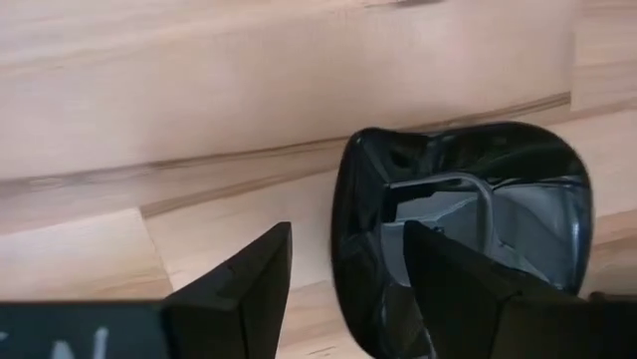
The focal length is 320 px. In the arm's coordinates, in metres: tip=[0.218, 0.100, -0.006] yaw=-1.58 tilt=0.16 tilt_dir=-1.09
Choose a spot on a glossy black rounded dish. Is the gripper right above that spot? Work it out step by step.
Glossy black rounded dish: pixel (468, 229)
Going straight down, the gripper lands at: (350, 238)
Gap right in the picture ≈ 0.029 m
Gap up in the picture ≈ 0.011 m
Picture right, in the arm's axes = (cos(yaw), sin(yaw)) = (cos(-1.58), sin(-1.58)) = (-0.009, -1.000)
Picture up, in the arm's axes = (-sin(yaw), cos(yaw)) = (1.000, -0.009)
Move = gap right * picture right + gap up * picture up = 0.029 * (-0.009, -1.000) + 0.011 * (1.000, -0.009) = (0.011, -0.029) m
Target = tip + move = (0.218, 0.100) + (0.011, -0.029) = (0.229, 0.071) m
Length of the move = sqrt(0.011^2 + (-0.029)^2) = 0.031 m
Lined up (within 0.02 m)? 0.031 >= 0.02, so no
